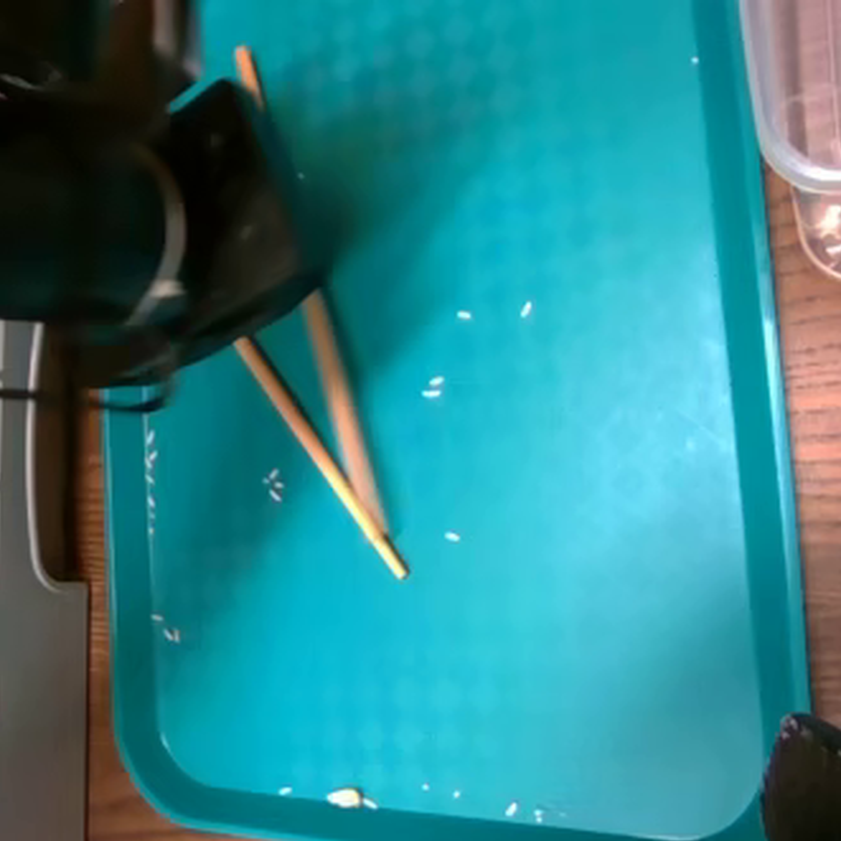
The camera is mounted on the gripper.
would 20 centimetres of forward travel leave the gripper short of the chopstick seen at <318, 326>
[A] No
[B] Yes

B

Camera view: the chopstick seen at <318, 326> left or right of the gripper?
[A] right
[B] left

B

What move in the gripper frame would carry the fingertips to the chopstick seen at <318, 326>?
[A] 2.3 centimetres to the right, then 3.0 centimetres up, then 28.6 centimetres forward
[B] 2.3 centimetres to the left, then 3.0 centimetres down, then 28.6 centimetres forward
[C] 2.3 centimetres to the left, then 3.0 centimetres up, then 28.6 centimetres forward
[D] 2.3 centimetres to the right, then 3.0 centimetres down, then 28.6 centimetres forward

B

